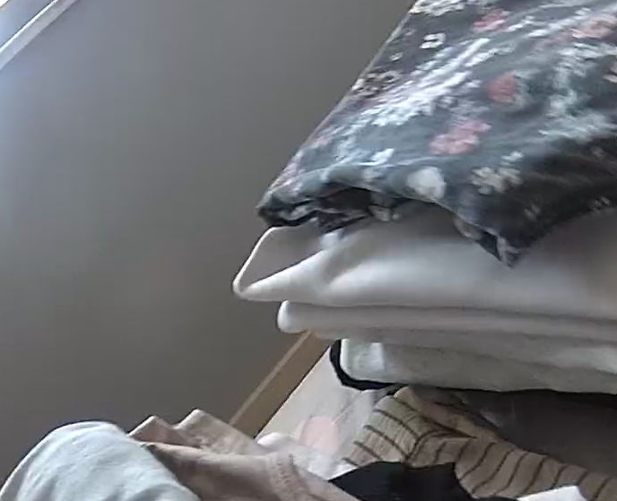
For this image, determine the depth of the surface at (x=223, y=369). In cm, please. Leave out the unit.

134.7

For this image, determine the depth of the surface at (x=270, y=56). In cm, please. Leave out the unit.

135.2

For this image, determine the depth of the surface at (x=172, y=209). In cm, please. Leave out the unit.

127.5

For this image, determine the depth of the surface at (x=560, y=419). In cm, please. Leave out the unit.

37.9

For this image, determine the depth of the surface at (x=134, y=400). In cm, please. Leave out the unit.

126.0

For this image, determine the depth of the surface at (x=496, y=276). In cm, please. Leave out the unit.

25.9

